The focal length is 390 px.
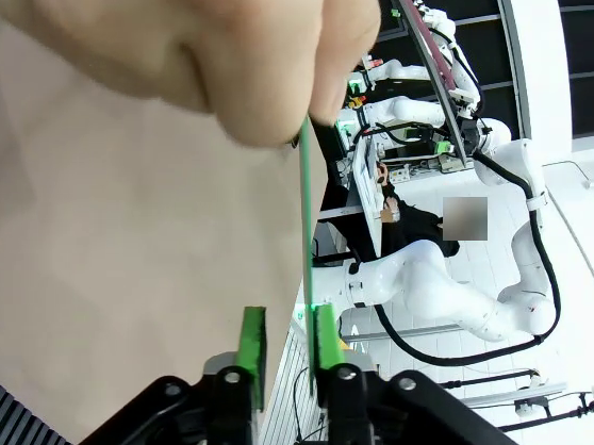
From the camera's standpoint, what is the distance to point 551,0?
2.532m

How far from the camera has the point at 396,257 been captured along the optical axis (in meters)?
0.950

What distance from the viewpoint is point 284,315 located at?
59.3 cm

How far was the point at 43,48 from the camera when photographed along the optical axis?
24.4cm

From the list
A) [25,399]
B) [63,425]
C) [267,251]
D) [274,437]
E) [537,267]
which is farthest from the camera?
[537,267]

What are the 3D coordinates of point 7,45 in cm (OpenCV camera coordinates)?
(-21.8, -13.5, 21.0)

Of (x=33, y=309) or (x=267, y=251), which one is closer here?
(x=33, y=309)

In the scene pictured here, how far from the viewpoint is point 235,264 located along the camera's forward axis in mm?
486

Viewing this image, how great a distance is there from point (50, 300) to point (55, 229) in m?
0.053

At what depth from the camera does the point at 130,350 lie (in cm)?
29.3

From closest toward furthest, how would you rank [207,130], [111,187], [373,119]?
1. [111,187]
2. [207,130]
3. [373,119]

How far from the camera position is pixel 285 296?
61.2 centimetres

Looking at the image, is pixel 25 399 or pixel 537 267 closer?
pixel 25 399

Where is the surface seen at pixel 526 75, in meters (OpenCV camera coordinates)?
(2.169, -1.394, 3.014)

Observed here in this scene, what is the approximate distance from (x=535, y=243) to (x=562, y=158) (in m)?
3.456

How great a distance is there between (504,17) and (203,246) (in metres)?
3.617

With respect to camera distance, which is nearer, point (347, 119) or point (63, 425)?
point (63, 425)

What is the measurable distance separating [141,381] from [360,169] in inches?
75.18

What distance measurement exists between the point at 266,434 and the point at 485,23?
365.7 centimetres

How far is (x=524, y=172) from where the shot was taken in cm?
79.2

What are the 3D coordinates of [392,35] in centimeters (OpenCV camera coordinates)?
(96.1, -188.0, 349.8)

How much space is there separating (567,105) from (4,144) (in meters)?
4.202

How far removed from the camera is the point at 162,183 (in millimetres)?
376
